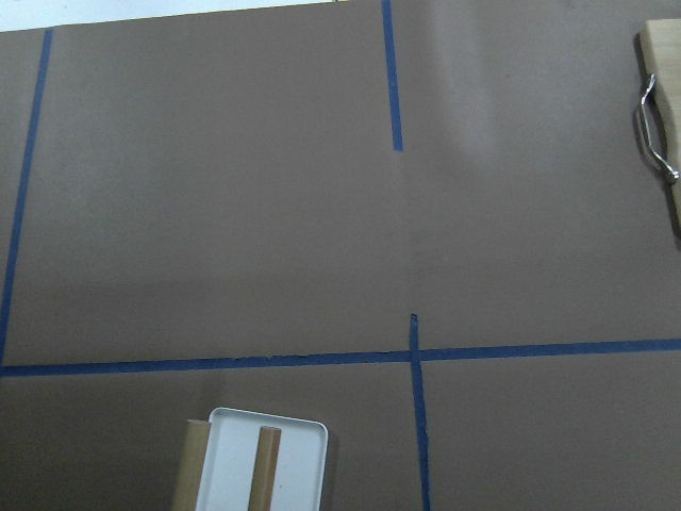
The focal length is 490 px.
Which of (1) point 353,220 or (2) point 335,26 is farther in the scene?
(2) point 335,26

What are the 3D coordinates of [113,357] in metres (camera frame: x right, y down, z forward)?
(-0.215, 0.093, 0.468)

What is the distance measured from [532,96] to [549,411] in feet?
1.020

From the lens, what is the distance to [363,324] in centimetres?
45.7

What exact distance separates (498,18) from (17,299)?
0.582 meters

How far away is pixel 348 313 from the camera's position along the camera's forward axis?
461 millimetres

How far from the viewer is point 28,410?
0.459m

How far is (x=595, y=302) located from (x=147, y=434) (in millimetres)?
420

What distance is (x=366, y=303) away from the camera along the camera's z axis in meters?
0.462

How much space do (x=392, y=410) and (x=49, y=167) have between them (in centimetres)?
43.8

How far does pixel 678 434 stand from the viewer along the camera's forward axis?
409mm

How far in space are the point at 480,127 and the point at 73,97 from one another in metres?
0.448

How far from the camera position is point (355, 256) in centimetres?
47.7

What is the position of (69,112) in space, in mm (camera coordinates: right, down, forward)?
(-302, -163, 550)

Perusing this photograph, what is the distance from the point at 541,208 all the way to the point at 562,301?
0.092 metres

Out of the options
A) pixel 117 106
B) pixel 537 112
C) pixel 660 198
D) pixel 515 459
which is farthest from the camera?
pixel 117 106

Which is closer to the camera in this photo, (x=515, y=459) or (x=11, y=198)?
(x=515, y=459)

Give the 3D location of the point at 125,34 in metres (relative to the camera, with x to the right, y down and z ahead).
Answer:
(-0.251, -0.261, 0.575)

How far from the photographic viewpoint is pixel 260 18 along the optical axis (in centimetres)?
56.6

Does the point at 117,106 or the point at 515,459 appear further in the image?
the point at 117,106

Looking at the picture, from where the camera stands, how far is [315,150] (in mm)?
513

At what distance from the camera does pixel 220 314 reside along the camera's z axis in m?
0.471

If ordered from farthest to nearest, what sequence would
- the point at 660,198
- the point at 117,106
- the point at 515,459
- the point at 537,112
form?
1. the point at 117,106
2. the point at 537,112
3. the point at 660,198
4. the point at 515,459
